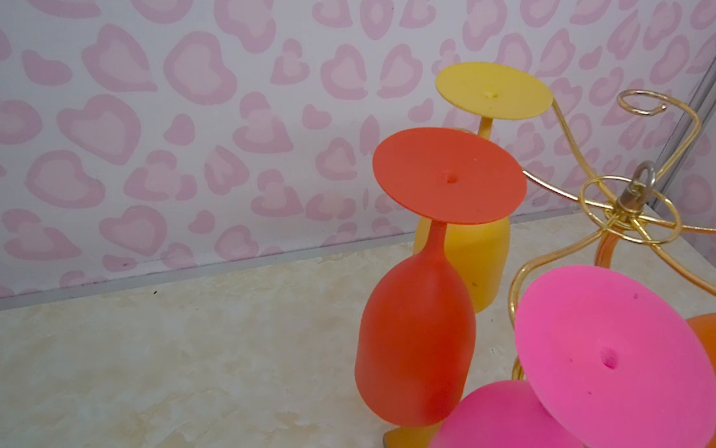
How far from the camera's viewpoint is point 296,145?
23.26 inches

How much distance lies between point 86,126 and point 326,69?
10.32 inches

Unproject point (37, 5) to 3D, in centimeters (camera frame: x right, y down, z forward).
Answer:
(-28.1, -17.9, 44.7)

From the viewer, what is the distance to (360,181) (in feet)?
2.13

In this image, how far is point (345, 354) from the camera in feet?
1.74

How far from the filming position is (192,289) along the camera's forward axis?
0.60 m

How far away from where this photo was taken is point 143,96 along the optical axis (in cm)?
51.1

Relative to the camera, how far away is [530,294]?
6.46 inches

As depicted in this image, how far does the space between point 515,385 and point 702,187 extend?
2.581ft

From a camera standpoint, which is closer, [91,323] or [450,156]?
[450,156]

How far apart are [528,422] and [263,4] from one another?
0.46m

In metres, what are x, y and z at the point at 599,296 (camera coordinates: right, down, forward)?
(0.098, 0.028, 0.164)

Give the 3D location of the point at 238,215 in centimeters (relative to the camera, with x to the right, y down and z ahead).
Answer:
(-15.9, -0.6, 62.7)

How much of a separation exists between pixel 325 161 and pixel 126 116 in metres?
0.23

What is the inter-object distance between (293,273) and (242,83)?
23.8cm

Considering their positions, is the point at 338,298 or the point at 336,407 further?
the point at 338,298

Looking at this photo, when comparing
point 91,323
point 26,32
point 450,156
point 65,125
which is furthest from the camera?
point 91,323

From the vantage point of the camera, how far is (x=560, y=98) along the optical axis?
2.149 ft

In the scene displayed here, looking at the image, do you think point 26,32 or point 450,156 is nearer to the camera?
point 450,156

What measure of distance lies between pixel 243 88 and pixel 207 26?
0.07m

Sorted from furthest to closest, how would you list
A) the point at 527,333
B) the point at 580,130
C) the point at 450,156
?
the point at 580,130, the point at 450,156, the point at 527,333

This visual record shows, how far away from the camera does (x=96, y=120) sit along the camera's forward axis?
1.683 feet

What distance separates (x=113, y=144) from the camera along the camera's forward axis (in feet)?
1.74
